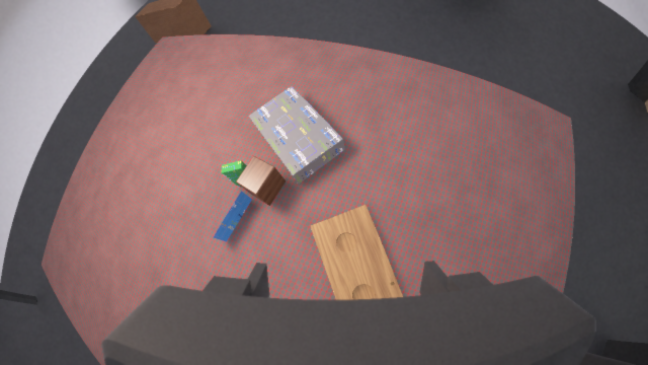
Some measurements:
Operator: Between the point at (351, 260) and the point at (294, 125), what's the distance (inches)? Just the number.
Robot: 10.8
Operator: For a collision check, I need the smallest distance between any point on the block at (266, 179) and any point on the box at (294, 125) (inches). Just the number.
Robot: 0.6
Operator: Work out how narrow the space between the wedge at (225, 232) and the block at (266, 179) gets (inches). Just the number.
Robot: 0.3
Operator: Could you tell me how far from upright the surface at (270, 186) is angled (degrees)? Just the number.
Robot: 0
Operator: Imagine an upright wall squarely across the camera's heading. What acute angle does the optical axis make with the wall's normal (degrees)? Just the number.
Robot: 67
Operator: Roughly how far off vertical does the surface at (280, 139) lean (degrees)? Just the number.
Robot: 90
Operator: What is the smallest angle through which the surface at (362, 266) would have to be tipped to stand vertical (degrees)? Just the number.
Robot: 90
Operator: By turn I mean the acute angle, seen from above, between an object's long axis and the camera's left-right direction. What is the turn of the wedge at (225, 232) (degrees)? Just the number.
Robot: 60
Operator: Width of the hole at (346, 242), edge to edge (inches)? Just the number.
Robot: 1.3
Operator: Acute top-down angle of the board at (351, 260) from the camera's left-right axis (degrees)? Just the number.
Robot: 71
